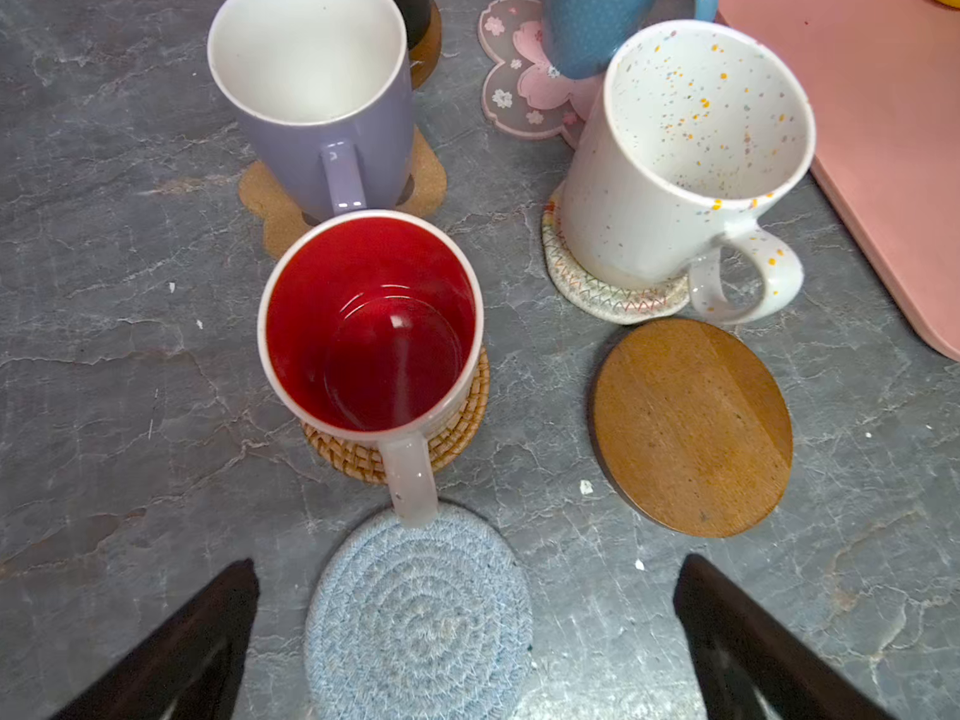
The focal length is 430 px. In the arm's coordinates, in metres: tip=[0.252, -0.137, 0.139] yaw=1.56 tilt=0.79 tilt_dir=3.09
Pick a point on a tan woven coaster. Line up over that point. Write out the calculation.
Tan woven coaster: pixel (359, 460)
Spot straight below the gripper: (451, 533)
Offset right in the picture: about -0.049 m
Offset up in the picture: about 0.033 m
Picture right, in the arm's axes = (cos(yaw), sin(yaw)) = (cos(1.56), sin(1.56)) = (0.011, 1.000)
Picture up, in the arm's axes = (-sin(yaw), cos(yaw)) = (-1.000, 0.011)
Move = offset right * picture right + offset up * picture up = -0.049 * (0.011, 1.000) + 0.033 * (-1.000, 0.011) = (-0.034, -0.049) m
Goal = tip + move = (0.252, -0.137) + (-0.034, -0.049) = (0.218, -0.186) m
Distance to move = sqrt((-0.034)^2 + (-0.049)^2) = 0.060 m
Lined up to begin with (within 0.02 m)? 0.060 >= 0.02, so no
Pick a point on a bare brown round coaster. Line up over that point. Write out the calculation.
Bare brown round coaster: pixel (692, 421)
Spot straight below the gripper: (451, 533)
Offset right in the picture: about 0.129 m
Offset up in the picture: about 0.050 m
Picture right, in the arm's axes = (cos(yaw), sin(yaw)) = (cos(1.56), sin(1.56)) = (0.011, 1.000)
Picture up, in the arm's axes = (-sin(yaw), cos(yaw)) = (-1.000, 0.011)
Move = offset right * picture right + offset up * picture up = 0.129 * (0.011, 1.000) + 0.050 * (-1.000, 0.011) = (-0.049, 0.130) m
Goal = tip + move = (0.252, -0.137) + (-0.049, 0.130) = (0.203, -0.007) m
Distance to move = sqrt((-0.049)^2 + 0.130^2) = 0.139 m
Lined up to begin with (within 0.02 m)? 0.139 >= 0.02, so no
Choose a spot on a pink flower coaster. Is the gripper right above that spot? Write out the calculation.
Pink flower coaster: pixel (536, 102)
Spot straight below the gripper: (451, 533)
Offset right in the picture: about 0.057 m
Offset up in the picture: about 0.258 m
Picture right, in the arm's axes = (cos(yaw), sin(yaw)) = (cos(1.56), sin(1.56)) = (0.011, 1.000)
Picture up, in the arm's axes = (-sin(yaw), cos(yaw)) = (-1.000, 0.011)
Move = offset right * picture right + offset up * picture up = 0.057 * (0.011, 1.000) + 0.258 * (-1.000, 0.011) = (-0.257, 0.060) m
Goal = tip + move = (0.252, -0.137) + (-0.257, 0.060) = (-0.005, -0.077) m
Distance to move = sqrt((-0.257)^2 + 0.060^2) = 0.264 m
Lined up (within 0.02 m)? 0.264 >= 0.02, so no
